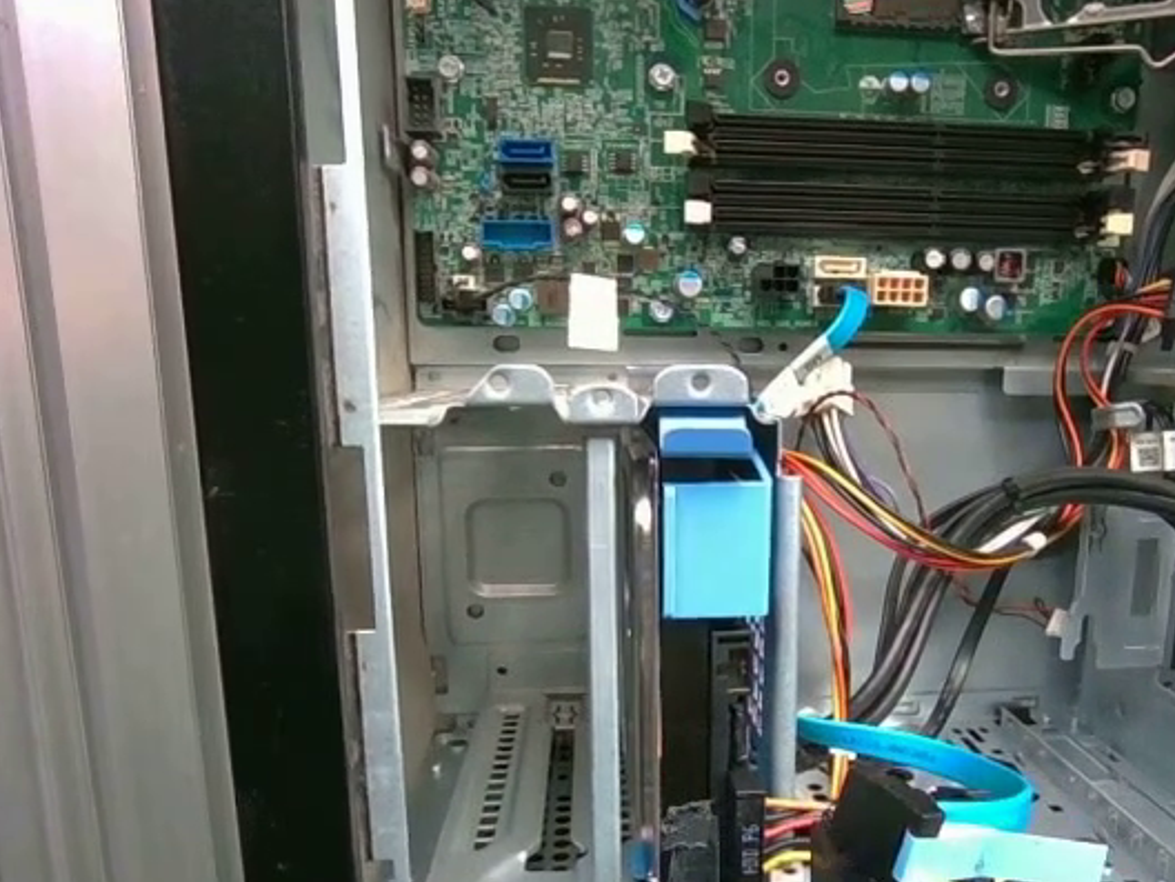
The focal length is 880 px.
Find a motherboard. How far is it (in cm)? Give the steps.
Position in the image: (738, 154)
Edge pixels: (407, 163), (1145, 163)
Span in pixels = 1145 - 407 = 738 px
Physical span ≈ 23.9 cm
Distance = focal length · physical span / span in pixels = 880 · 23.9 / 738 = 28.5 cm
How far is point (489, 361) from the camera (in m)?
0.300
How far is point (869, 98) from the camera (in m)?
0.292
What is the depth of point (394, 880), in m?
0.163
